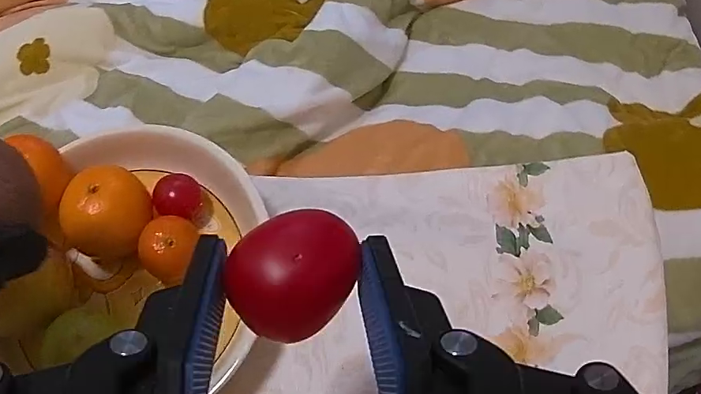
<question>Would a person facing the camera see the red tomato located at 290,272 to the right of the cherry tomato located at 176,197?
A. no B. yes</question>
<answer>A</answer>
<question>If this scene were split into depth-ordered layers for compositing, would the layer for the red tomato located at 290,272 sit below the layer for the small orange located at 106,204?
A. no B. yes</question>
<answer>A</answer>
<question>To keep the red tomato located at 290,272 from colliding with the small orange located at 106,204, which sideways direction in the image should it not be moved, left or right?
A. right B. left</question>
<answer>B</answer>
